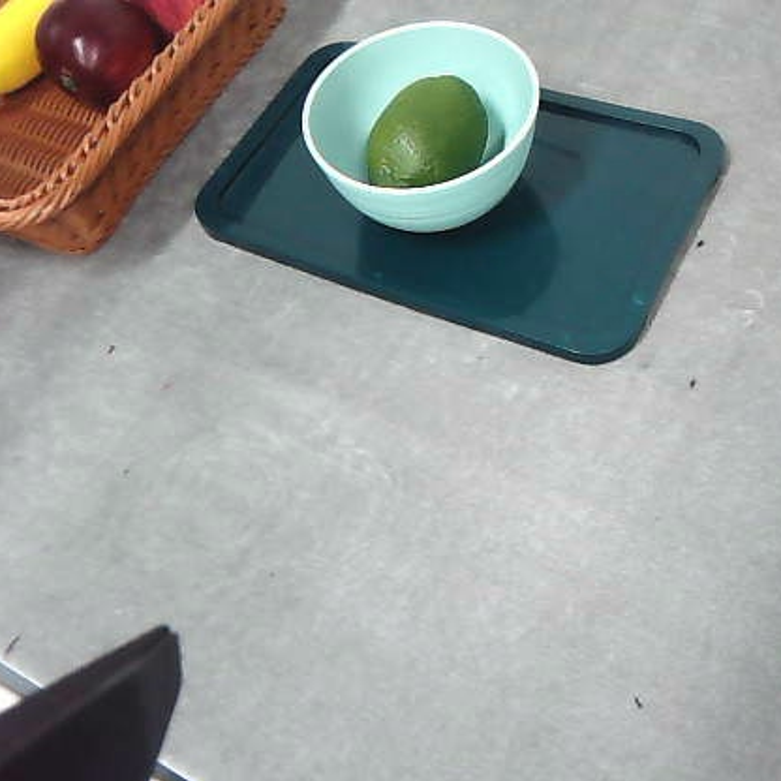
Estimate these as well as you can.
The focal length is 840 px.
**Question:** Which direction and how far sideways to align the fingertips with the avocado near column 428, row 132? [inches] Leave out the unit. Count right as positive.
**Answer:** -1

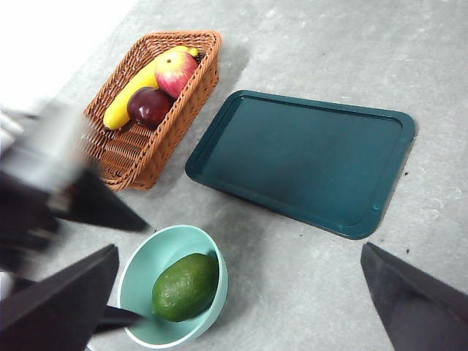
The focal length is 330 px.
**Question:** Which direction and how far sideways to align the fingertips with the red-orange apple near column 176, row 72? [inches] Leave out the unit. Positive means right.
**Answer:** -4

